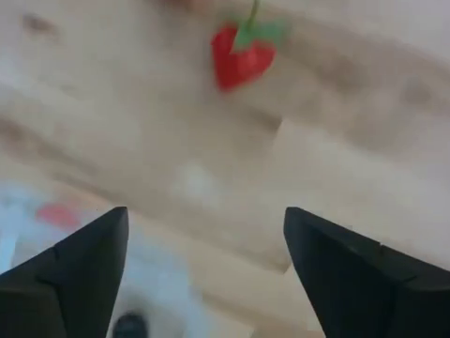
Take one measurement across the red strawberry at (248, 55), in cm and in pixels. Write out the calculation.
True size ≈ 2.9 cm
Edge pixels: (224, 25), (262, 73)
Size in the image = √((262 − 224)² + (73 − 25)²) = 61 px
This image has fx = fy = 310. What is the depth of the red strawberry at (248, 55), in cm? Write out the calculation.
Distance = focal length × true size ÷ size in the image = 310 × 2.9 ÷ 61 = 14.7 cm
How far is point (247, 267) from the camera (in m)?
0.194
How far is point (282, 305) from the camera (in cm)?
19.8
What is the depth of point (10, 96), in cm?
18.9
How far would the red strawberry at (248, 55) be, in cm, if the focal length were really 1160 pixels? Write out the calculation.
Distance = focal length × true size ÷ size in the image = 1160 × 2.9 ÷ 61 = 55.1 cm
